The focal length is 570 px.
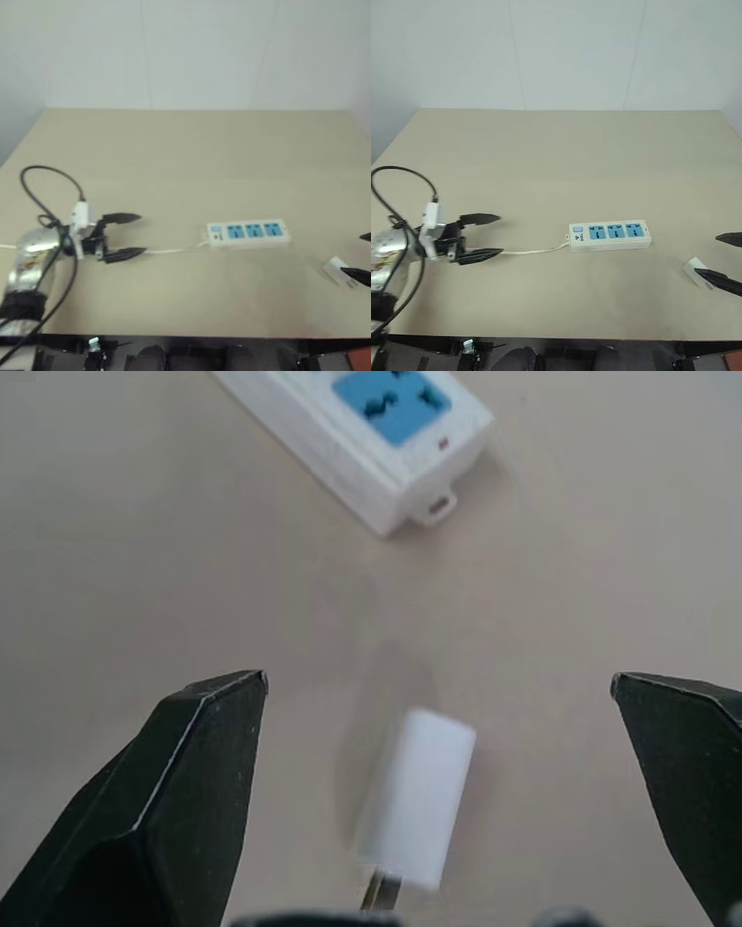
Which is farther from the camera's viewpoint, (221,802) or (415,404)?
(415,404)

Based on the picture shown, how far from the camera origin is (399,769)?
6.79 inches

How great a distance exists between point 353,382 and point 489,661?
0.381 ft

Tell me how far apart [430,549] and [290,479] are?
6.3 cm

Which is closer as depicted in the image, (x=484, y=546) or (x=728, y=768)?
(x=728, y=768)

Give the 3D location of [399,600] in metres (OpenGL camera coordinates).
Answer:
(0.011, 0.019, -0.220)

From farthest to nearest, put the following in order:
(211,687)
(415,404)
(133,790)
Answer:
(415,404), (211,687), (133,790)

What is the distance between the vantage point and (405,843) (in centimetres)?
16.6

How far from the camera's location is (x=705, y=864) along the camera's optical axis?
0.244 ft

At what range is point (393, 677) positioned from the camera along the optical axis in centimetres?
20.8

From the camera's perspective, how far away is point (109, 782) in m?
0.06

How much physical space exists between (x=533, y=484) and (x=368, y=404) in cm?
9.2

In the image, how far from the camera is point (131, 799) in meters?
0.06

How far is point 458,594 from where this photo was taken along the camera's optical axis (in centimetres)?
22.6

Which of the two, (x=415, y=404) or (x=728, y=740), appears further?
(x=415, y=404)

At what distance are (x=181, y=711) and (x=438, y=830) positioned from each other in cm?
11.3

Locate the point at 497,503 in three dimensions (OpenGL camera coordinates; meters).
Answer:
(0.056, 0.065, -0.248)

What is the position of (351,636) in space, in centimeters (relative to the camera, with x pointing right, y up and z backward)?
(-0.7, 0.5, -21.0)

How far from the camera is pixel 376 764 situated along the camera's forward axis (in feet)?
0.65

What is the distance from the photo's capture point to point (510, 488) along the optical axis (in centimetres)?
25.2

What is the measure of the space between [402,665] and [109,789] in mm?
152

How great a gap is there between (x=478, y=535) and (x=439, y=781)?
11.5 centimetres

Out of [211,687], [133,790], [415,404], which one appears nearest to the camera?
[133,790]
